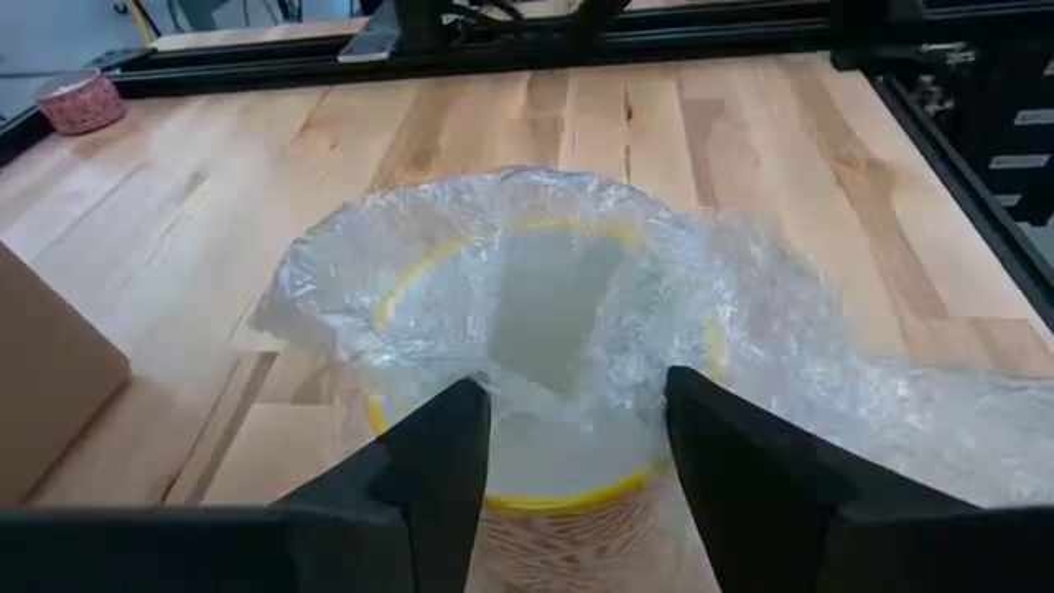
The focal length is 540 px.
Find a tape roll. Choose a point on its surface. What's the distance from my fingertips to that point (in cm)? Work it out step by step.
Where the fingertips would meet: at (580, 395), depth ≈ 11.0 cm
Tape roll: at (79, 102), depth ≈ 44.8 cm
Forward = object depth − fingertip depth = 44.8 − 11.0 = 33.8 cm
Right of the fingertips ≈ -39.3 cm
Down from the fingertips ≈ -18.8 cm
Straight-line distance = √(forward² + right² + down²) = √(33.8² + (-39.3)² + (-18.8)²) = 55.1 cm
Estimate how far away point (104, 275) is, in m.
0.319
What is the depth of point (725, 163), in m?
0.332
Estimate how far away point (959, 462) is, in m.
0.185
